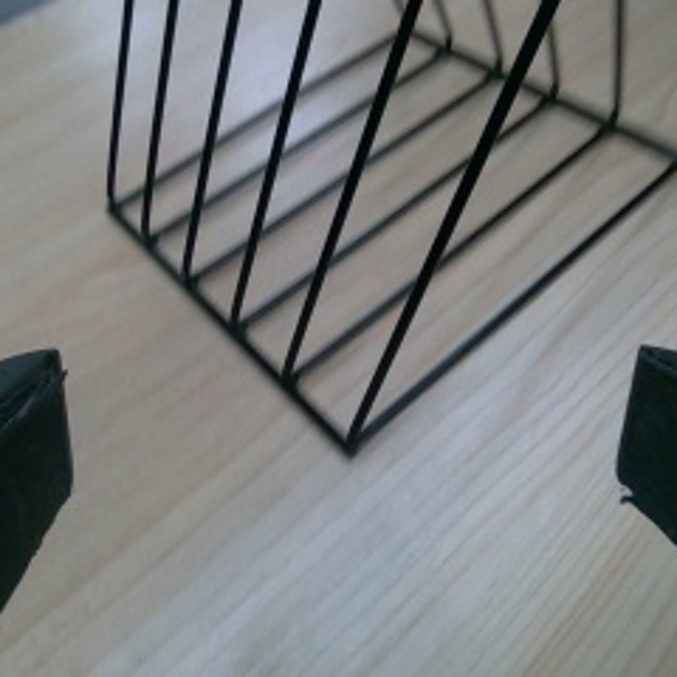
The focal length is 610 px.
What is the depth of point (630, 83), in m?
0.286
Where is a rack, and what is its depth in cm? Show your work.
Pixel: (266, 224)
Edges: (122, 227), (613, 227)
Span in the image = 613 - 122 = 491 px
Actual span ≈ 20.0 cm
Distance = focal length × actual span / span in the image = 610 × 20.0 / 491 = 24.8 cm
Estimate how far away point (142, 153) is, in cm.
29.9
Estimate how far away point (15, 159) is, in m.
0.310
